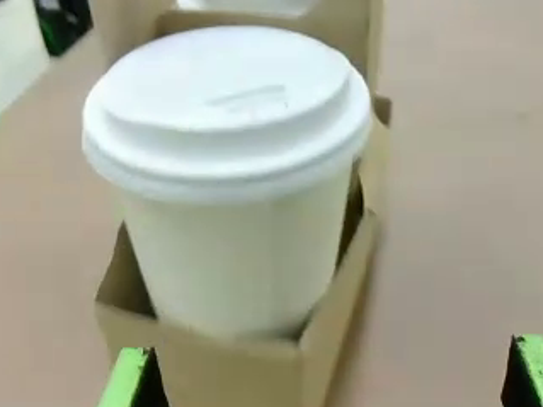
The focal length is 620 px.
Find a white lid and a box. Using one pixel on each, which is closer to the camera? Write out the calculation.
White lid: pixel (227, 114), depth ≈ 16.4 cm
Box: pixel (251, 397), depth ≈ 23.3 cm
Compare the depths: 16.4 < 23.3
Closer: white lid
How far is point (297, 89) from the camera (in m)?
0.17
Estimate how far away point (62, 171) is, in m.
0.43
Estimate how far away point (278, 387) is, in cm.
22.4
